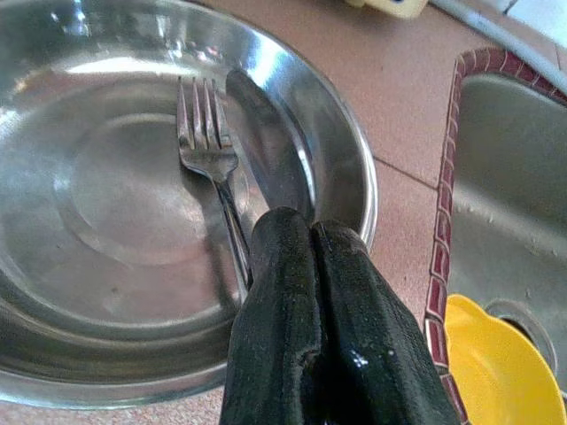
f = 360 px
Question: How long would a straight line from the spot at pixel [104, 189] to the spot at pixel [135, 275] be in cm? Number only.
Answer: 4.2

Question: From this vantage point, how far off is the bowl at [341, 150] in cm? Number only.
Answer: 16.3

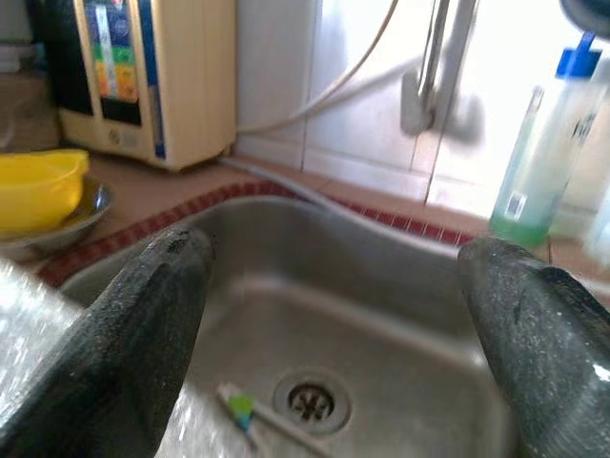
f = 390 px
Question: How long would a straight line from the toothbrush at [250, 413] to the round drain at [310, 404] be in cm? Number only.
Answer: 6.9

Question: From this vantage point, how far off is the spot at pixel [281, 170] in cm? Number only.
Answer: 58.3

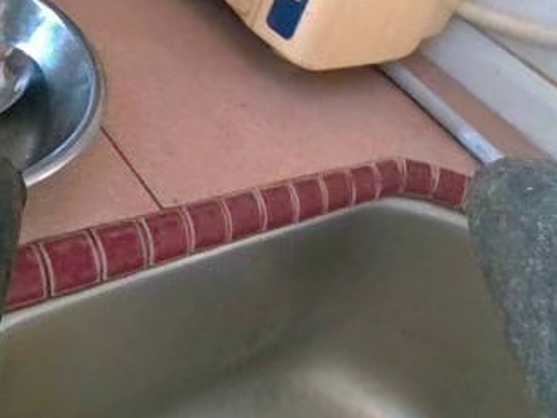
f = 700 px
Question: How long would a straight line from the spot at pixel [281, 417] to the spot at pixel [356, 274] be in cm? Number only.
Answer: 9.6

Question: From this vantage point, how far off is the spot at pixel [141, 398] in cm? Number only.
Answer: 32.5

